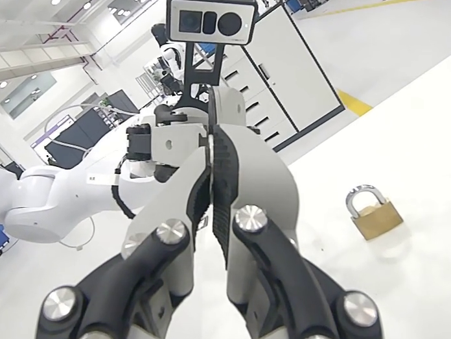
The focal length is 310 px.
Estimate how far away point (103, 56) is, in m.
5.666
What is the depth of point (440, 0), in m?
2.786
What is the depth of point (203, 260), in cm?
53.7
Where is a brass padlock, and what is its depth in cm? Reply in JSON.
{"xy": [372, 221], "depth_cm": 32.8}
